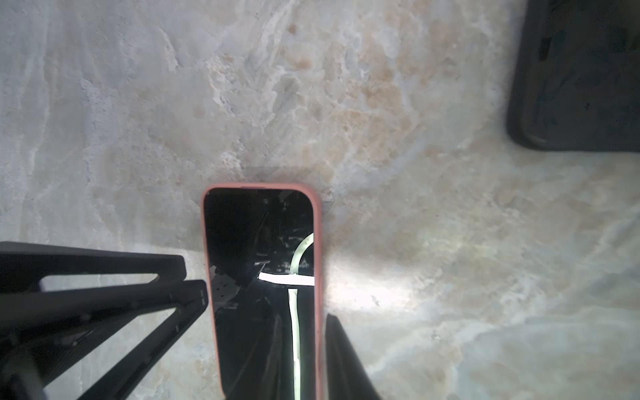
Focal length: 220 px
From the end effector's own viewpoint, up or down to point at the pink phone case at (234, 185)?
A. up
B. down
A. up
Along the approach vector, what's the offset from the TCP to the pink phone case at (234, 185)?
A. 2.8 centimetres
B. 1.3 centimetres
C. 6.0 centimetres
C. 6.0 centimetres
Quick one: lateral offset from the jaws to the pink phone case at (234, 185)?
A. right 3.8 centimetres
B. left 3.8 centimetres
B. left 3.8 centimetres
